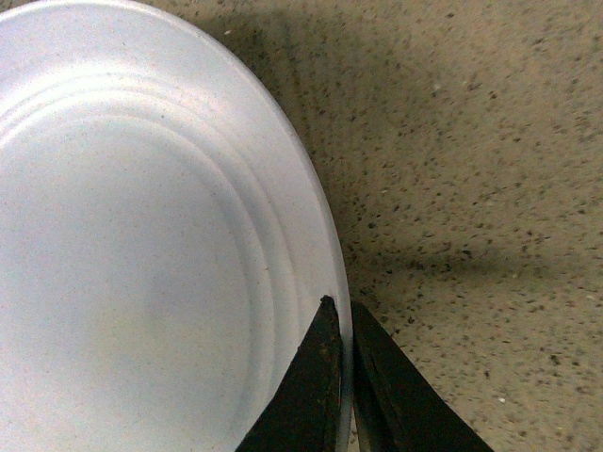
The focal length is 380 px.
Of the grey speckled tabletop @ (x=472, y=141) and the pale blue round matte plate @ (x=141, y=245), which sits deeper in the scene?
grey speckled tabletop

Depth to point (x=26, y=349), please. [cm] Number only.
13.9

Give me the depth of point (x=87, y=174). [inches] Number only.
5.5

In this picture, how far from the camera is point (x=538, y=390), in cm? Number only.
13.5

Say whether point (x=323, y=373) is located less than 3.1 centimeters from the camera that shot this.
no

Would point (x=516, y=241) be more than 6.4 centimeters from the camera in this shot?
yes

